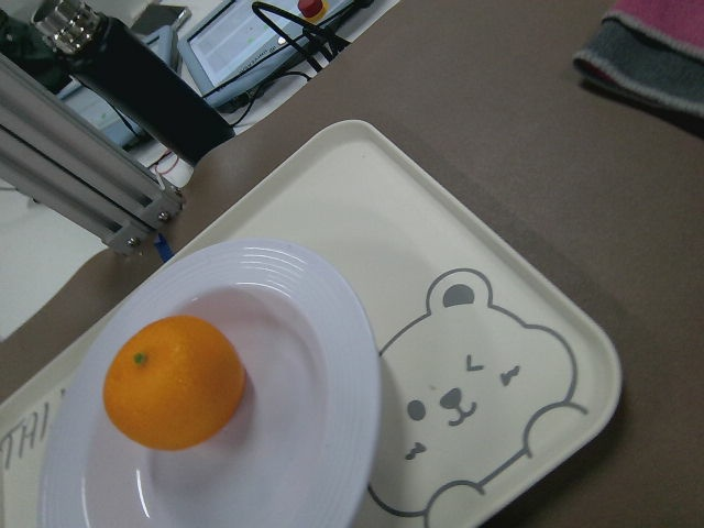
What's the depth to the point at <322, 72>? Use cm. 42.5 centimetres.
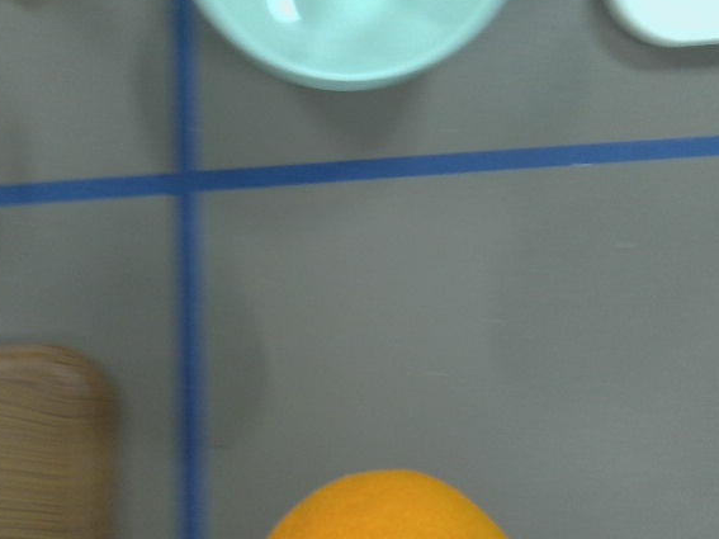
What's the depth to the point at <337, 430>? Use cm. 27.7 centimetres.
